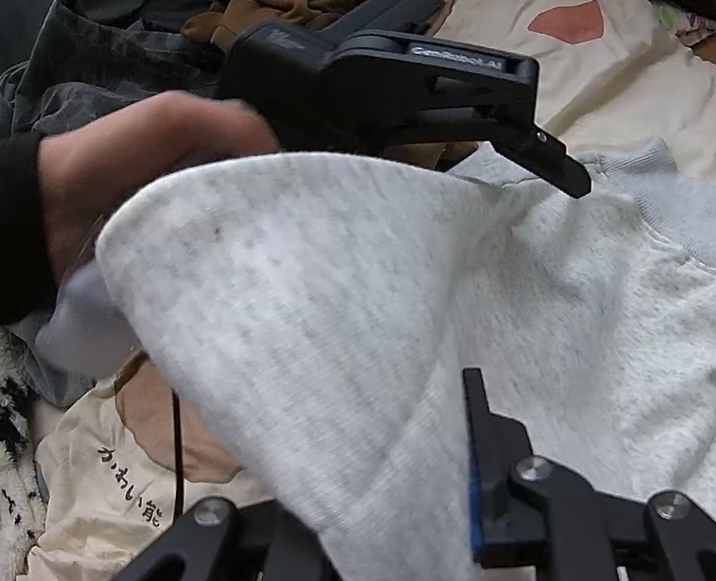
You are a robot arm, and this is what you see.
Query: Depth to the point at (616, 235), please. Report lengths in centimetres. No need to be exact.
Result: 26 cm
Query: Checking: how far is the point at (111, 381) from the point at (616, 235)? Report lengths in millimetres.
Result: 436 mm
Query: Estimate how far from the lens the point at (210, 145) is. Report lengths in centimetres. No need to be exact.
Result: 14 cm
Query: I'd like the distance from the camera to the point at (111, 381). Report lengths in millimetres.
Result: 377 mm
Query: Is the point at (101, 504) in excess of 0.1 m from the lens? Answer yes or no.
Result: yes
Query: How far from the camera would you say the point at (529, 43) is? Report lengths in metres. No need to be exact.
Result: 0.36 m
